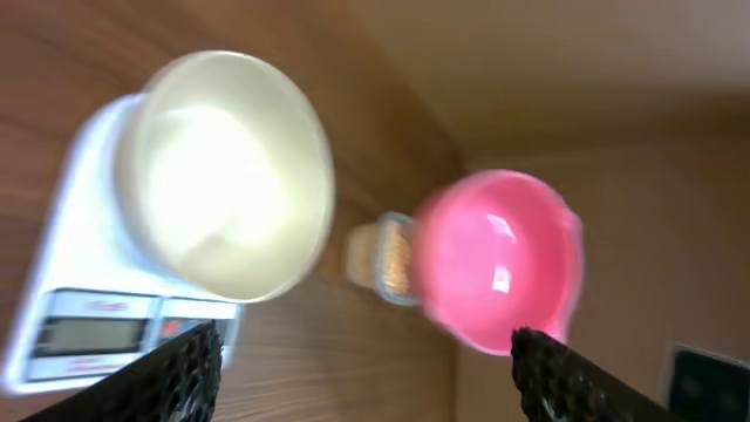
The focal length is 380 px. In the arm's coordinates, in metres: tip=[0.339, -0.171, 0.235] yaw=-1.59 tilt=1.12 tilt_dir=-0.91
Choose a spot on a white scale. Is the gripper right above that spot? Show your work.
White scale: pixel (106, 308)
Where the gripper would land: (28, 298)
Error right in the picture: about 0.041 m
Error up in the picture: about -0.009 m
Picture right, in the arm's axes = (cos(yaw), sin(yaw)) = (cos(-1.59), sin(-1.59)) = (-0.019, -1.000)
Picture up, in the arm's axes = (-sin(yaw), cos(yaw)) = (1.000, -0.019)
Move = error right * picture right + error up * picture up = 0.041 * (-0.019, -1.000) + (-0.009) * (1.000, -0.019) = (-0.010, -0.041) m
Goal = tip + move = (0.339, -0.171) + (-0.010, -0.041) = (0.329, -0.212) m
Length of the move = sqrt((-0.010)^2 + (-0.041)^2) = 0.042 m
Lined up (within 0.02 m)? 0.042 >= 0.02, so no
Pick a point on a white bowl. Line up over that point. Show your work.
White bowl: pixel (225, 169)
Where the gripper would land: (28, 298)
Error right in the picture: about 0.108 m
Error up in the picture: about 0.098 m
Picture right, in the arm's axes = (cos(yaw), sin(yaw)) = (cos(-1.59), sin(-1.59)) = (-0.019, -1.000)
Picture up, in the arm's axes = (-sin(yaw), cos(yaw)) = (1.000, -0.019)
Move = error right * picture right + error up * picture up = 0.108 * (-0.019, -1.000) + 0.098 * (1.000, -0.019) = (0.096, -0.110) m
Goal = tip + move = (0.339, -0.171) + (0.096, -0.110) = (0.435, -0.281) m
Length of the move = sqrt(0.096^2 + (-0.110)^2) = 0.146 m
Lined up already (within 0.02 m)? 0.146 >= 0.02, so no
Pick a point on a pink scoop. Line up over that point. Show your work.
Pink scoop: pixel (496, 253)
Where the gripper would land: (28, 298)
Error right in the picture: about 0.084 m
Error up in the picture: about 0.026 m
Picture right, in the arm's axes = (cos(yaw), sin(yaw)) = (cos(-1.59), sin(-1.59)) = (-0.019, -1.000)
Picture up, in the arm's axes = (-sin(yaw), cos(yaw)) = (1.000, -0.019)
Move = error right * picture right + error up * picture up = 0.084 * (-0.019, -1.000) + 0.026 * (1.000, -0.019) = (0.024, -0.084) m
Goal = tip + move = (0.339, -0.171) + (0.024, -0.084) = (0.363, -0.255) m
Length of the move = sqrt(0.024^2 + (-0.084)^2) = 0.087 m
Lined up already (within 0.02 m)? 0.087 >= 0.02, so no
